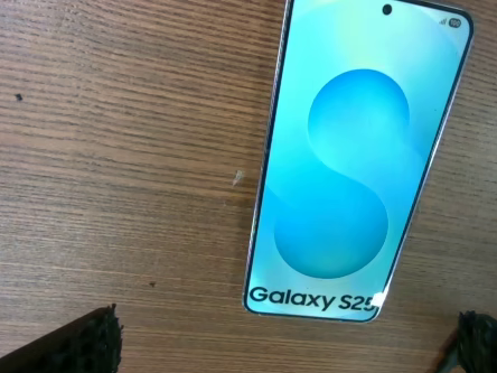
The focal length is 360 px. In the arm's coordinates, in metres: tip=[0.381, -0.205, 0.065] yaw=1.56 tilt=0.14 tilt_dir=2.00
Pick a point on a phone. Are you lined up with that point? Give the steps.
Phone: pixel (374, 52)
Where the gripper would land: (274, 218)
Offset right in the picture ≈ 0.037 m
Offset up in the picture ≈ 0.067 m
Picture right, in the arm's axes = (cos(yaw), sin(yaw)) = (cos(1.56), sin(1.56)) = (0.011, 1.000)
Picture up, in the arm's axes = (-sin(yaw), cos(yaw)) = (-1.000, 0.011)
Move = offset right × picture right + offset up × picture up = 0.037 × (0.011, 1.000) + 0.067 × (-1.000, 0.011) = (-0.067, 0.038) m
New position = tip + move = (0.381, -0.205) + (-0.067, 0.038) = (0.314, -0.167) m
Distance to move = √((-0.067)² + 0.038²) = 0.077 m
Lined up (within 0.02 m)? 0.077 ≥ 0.02, so no
